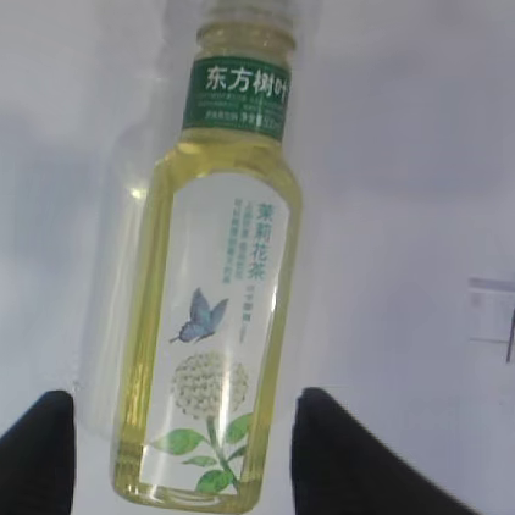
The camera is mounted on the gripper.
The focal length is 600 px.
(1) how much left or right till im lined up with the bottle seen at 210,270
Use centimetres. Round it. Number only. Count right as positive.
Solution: +1
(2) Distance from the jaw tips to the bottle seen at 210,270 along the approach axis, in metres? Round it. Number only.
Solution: 0.10
